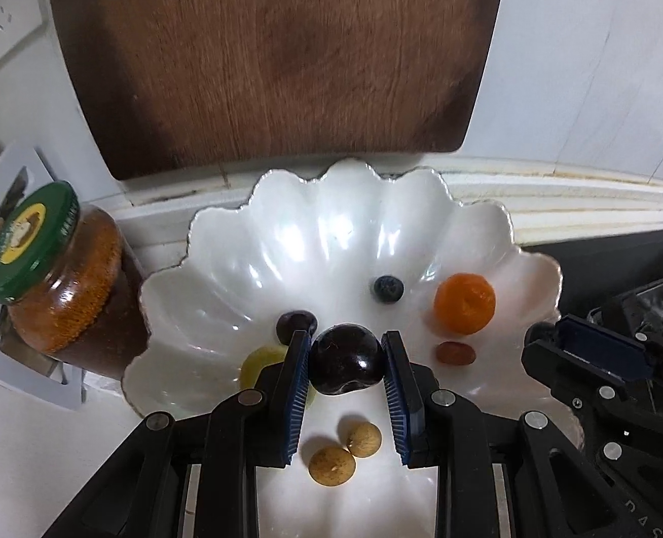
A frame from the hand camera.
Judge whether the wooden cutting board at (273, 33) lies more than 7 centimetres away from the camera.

yes

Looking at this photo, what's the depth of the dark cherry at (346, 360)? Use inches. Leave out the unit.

4.1

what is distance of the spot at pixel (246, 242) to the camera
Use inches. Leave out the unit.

8.7

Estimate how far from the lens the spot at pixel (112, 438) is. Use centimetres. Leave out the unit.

17.8

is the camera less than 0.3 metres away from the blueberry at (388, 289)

yes

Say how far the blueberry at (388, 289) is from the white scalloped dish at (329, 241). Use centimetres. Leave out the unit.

6.3

